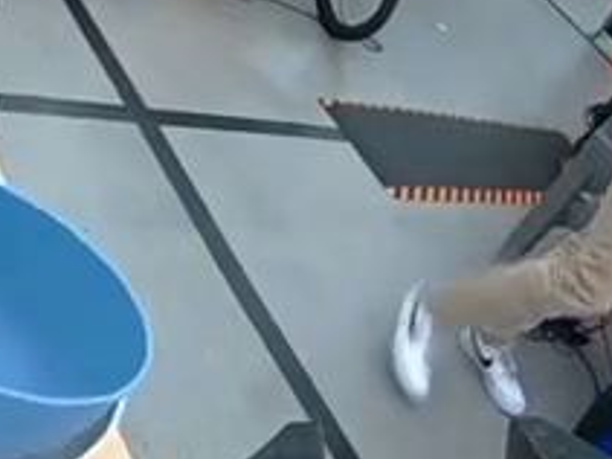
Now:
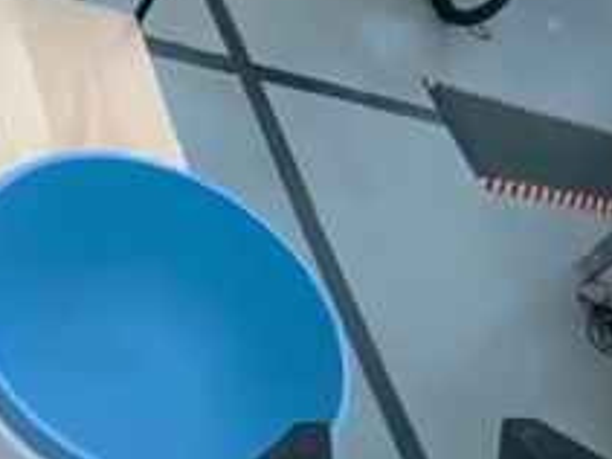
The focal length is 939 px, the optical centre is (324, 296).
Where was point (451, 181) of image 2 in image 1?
[360, 196]
